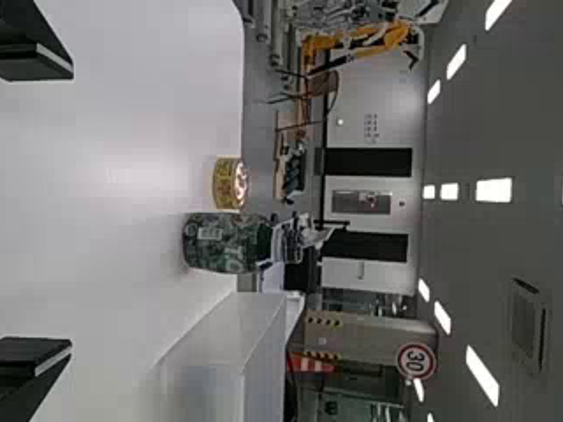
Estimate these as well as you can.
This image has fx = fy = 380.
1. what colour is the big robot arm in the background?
orange-yellow
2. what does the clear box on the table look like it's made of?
see-through plastic
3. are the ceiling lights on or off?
on
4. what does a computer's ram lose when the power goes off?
the data stored in it
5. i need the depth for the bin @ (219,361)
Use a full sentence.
The camera is separated from the bin @ (219,361) by 1.2 feet.
